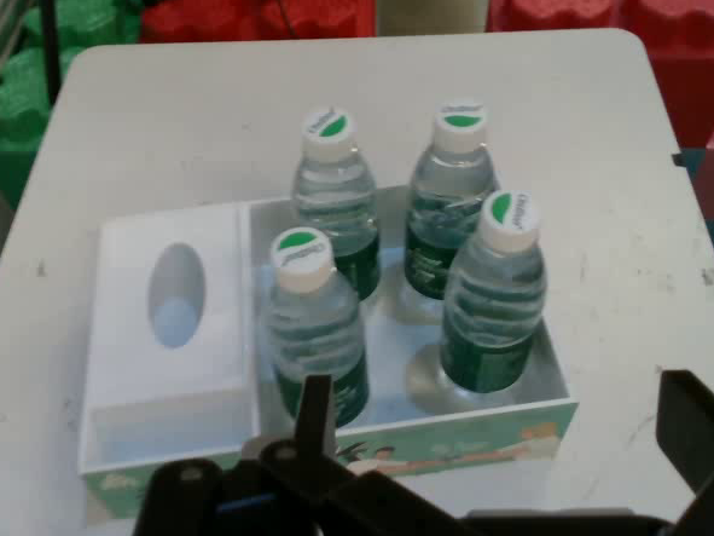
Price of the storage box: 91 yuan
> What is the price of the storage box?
91 yuan
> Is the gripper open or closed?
It is open.
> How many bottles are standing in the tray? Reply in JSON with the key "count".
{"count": 4}
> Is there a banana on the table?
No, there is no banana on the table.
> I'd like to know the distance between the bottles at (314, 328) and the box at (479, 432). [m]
0.137 m.
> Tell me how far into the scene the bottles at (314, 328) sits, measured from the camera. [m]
0.399 m.
